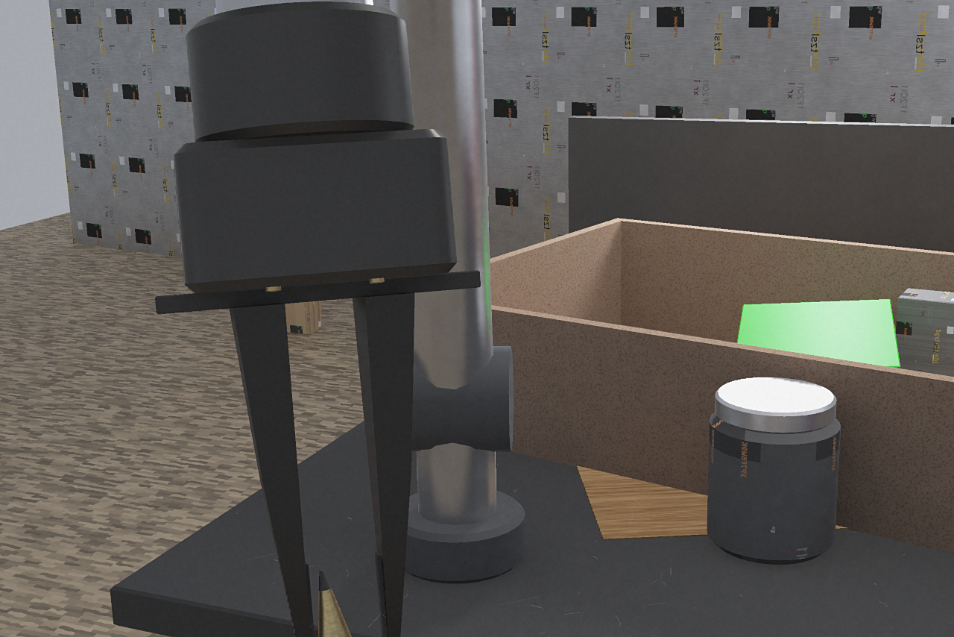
Point (326, 301) or point (747, 508), farther from camera? Answer in JSON.
=> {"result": "point (326, 301)"}
Do you think the jar at (773, 470) or point (139, 213) is closer to the camera? Answer in JSON.
=> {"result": "jar at (773, 470)"}
checking depth order, point (171, 239) or point (724, 220) nearer the camera? Answer in JSON.
=> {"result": "point (724, 220)"}
Which one is closer to the lens, point (783, 554) or point (811, 46), in this image? Answer in JSON.
=> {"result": "point (783, 554)"}
Determine the distance from point (171, 239) to the jar at (773, 470). In m, please. Answer in JSON.
=> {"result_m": 4.99}
